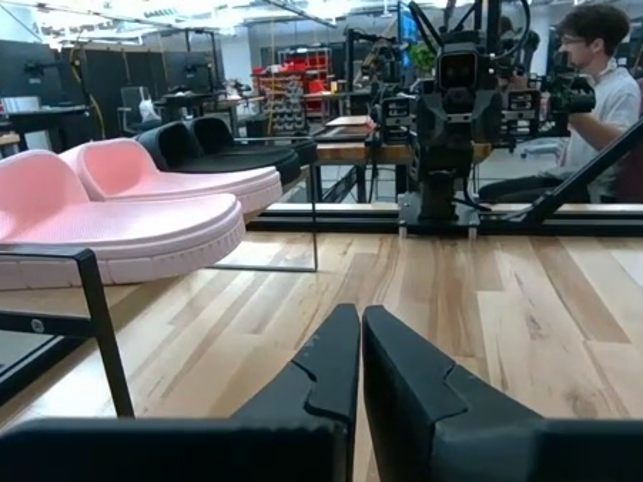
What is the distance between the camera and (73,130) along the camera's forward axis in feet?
12.941

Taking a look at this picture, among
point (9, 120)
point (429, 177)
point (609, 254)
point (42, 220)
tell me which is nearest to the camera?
point (42, 220)

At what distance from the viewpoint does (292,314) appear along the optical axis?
52.7 cm

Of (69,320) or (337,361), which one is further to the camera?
(69,320)

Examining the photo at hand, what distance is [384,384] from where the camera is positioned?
3.12 inches

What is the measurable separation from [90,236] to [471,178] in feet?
2.179

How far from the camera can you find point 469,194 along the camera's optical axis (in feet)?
2.583

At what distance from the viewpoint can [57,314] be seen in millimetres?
227

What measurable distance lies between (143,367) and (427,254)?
416 mm

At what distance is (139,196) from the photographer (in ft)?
1.096

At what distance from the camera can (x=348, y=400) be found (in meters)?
0.064

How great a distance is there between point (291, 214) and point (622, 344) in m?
0.569

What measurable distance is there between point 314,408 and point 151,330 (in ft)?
1.642

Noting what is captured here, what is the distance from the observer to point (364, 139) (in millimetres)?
1898

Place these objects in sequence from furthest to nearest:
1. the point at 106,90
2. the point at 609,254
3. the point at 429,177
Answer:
the point at 106,90
the point at 429,177
the point at 609,254

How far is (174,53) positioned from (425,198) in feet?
15.046

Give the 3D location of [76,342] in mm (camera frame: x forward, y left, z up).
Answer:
(486, 260, -108)

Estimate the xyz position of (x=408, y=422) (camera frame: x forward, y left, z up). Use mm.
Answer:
(66, -12, -26)

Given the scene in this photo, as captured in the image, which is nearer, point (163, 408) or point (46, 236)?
point (46, 236)

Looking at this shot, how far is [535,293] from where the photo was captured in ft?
1.762

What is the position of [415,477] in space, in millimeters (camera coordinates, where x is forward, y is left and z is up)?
(64, -13, -33)

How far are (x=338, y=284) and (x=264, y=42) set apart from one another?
446.5 cm

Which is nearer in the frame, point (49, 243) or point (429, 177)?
point (49, 243)
